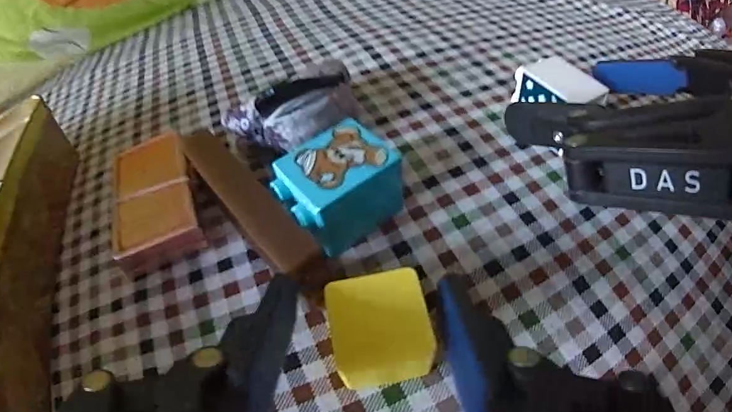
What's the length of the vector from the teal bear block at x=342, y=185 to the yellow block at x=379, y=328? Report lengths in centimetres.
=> 5.0 cm
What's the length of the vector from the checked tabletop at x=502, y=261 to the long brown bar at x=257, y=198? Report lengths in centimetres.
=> 9.6 cm
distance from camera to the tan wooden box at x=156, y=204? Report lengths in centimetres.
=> 15.2 cm
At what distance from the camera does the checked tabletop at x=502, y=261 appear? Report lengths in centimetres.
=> 14.0 cm
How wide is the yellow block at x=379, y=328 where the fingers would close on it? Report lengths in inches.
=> 1.2 in
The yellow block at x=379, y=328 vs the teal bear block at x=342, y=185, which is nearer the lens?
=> the yellow block
